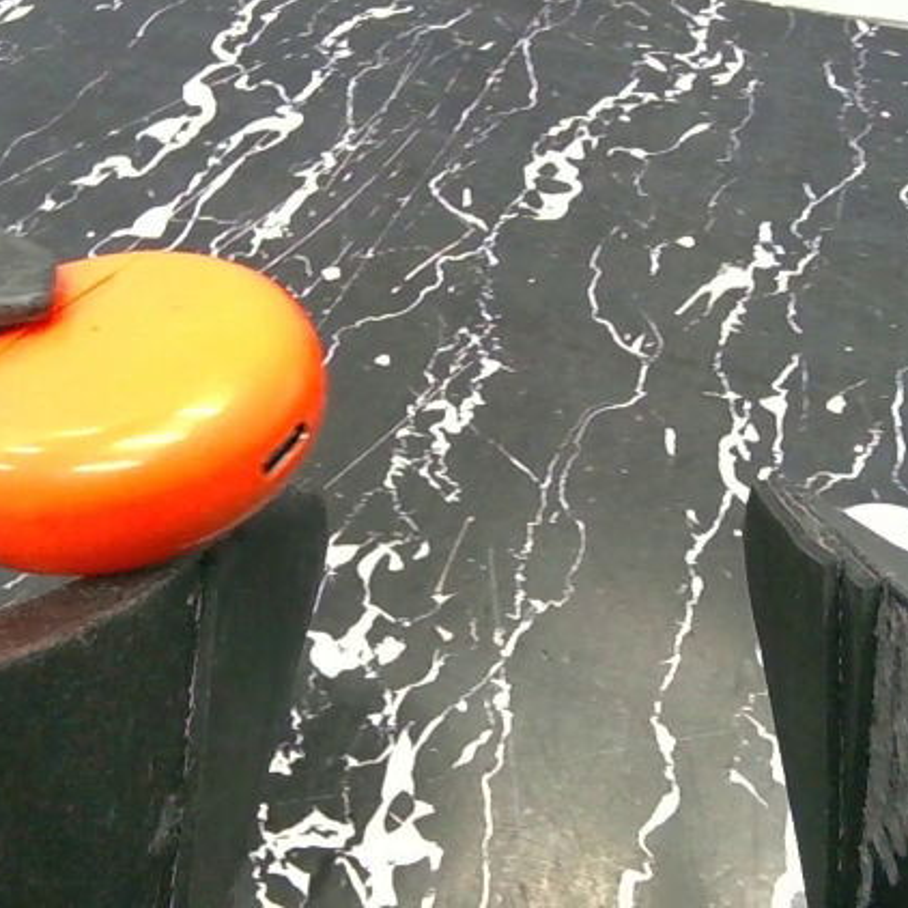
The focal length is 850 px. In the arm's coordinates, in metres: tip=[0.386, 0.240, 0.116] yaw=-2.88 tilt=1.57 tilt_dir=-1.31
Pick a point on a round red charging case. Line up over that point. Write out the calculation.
Round red charging case: pixel (97, 440)
Where the gripper would land: (547, 696)
Error right in the picture ~ -0.045 m
Error up in the picture ~ -0.027 m (measured parallel to the ground, though from here the point appears above the landing spot)
Picture right, in the arm's axes = (cos(yaw), sin(yaw)) = (cos(-2.88), sin(-2.88)) = (-0.966, -0.259)
Picture up, in the arm's axes = (-sin(yaw), cos(yaw)) = (0.259, -0.966)
Move = error right * picture right + error up * picture up = -0.045 * (-0.966, -0.259) + (-0.027) * (0.259, -0.966) = (0.036, 0.038) m
New position = tip + move = (0.386, 0.240) + (0.036, 0.038) = (0.422, 0.278) m
Length of the move = sqrt(0.036**2 + 0.038**2) = 0.052 m
Lined up already (within 0.02 m)? 0.052 >= 0.02, so no
